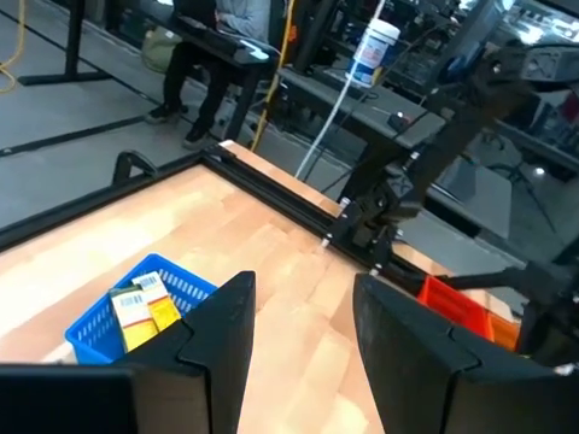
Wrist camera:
Relative to the camera, is the surface at (22, 148) farther off than the surface at (202, 333)?
=> yes
Relative to the camera, is the surface at (520, 86) farther off than the surface at (80, 322)?
=> yes
Relative to the camera, is the surface at (554, 287) farther off than the surface at (187, 183)?
=> no
camera to the surface at (326, 404) distance pls
=> I'd estimate 18.7 in.
How far apart, point to point, are the surface at (520, 86) and the surface at (202, 333)?
=> Just about 23.1 in.
